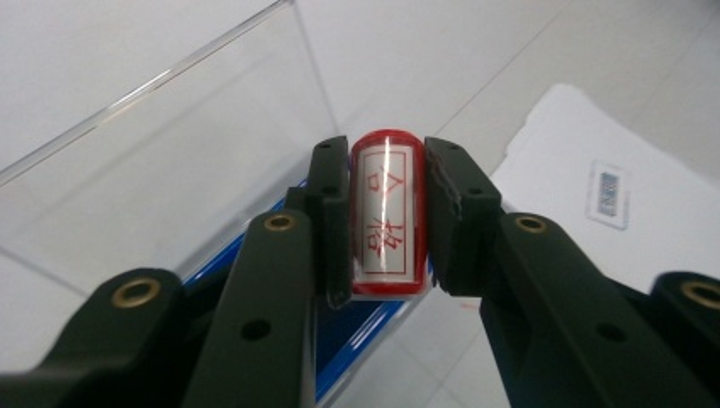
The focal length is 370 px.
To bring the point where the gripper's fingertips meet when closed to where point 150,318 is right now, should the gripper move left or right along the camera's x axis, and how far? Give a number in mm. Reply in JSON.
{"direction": "left", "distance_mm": 37}

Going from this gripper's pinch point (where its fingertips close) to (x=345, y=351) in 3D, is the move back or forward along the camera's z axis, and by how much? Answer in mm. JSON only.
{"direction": "forward", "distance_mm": 61}

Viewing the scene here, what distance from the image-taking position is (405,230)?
10.3 cm

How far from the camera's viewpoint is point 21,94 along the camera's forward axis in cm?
22.8

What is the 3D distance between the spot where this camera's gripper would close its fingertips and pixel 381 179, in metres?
0.004

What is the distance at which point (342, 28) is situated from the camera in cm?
26.9

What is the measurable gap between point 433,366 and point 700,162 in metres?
0.23

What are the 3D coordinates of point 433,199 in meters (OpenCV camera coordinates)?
(0.020, -0.001, 0.101)

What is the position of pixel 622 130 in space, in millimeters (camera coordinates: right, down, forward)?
(178, -50, 248)

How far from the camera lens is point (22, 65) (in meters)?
0.24

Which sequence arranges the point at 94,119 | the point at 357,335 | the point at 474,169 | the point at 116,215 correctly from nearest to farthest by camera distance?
the point at 474,169 → the point at 357,335 → the point at 116,215 → the point at 94,119

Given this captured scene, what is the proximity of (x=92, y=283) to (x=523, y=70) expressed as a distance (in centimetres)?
30.0

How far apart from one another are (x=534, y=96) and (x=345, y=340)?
8.17 inches

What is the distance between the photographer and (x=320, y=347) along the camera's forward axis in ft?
0.55

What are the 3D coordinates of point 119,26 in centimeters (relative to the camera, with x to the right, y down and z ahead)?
(-16.8, -12.4, 25.5)

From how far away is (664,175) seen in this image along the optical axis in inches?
9.27

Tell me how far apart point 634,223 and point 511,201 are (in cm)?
7.5

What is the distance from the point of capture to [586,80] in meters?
0.27

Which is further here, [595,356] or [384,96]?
[384,96]

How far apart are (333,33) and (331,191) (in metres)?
0.21

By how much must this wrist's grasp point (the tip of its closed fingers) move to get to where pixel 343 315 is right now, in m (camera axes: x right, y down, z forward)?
(-0.012, 0.058, 0.068)

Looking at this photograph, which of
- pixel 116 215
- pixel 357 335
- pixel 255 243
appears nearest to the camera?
pixel 255 243

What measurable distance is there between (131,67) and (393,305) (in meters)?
0.23

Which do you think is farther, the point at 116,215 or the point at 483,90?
the point at 483,90

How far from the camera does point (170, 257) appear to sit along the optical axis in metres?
0.20

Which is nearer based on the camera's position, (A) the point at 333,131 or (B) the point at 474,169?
(B) the point at 474,169

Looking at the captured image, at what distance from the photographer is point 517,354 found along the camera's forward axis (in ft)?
0.23
